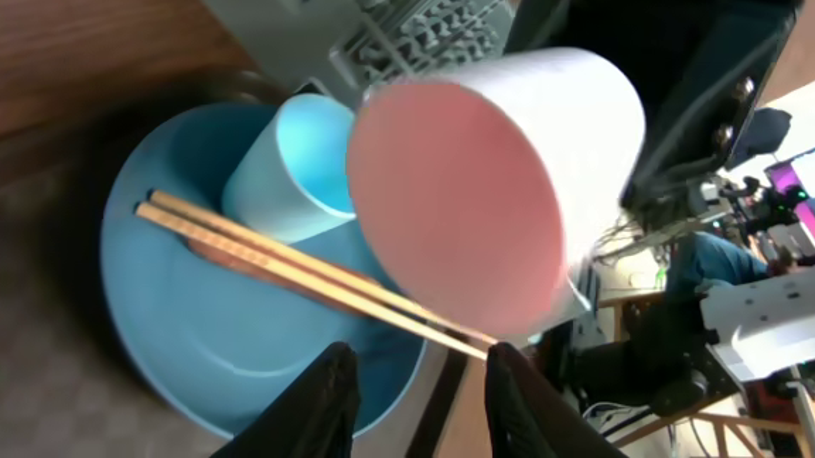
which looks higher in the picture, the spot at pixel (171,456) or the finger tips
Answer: the finger tips
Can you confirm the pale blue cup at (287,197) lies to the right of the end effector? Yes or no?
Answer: no
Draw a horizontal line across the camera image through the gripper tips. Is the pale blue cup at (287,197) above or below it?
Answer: above
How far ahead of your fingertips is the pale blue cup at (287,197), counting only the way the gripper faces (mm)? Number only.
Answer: 144
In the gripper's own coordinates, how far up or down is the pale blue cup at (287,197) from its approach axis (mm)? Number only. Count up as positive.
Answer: -29
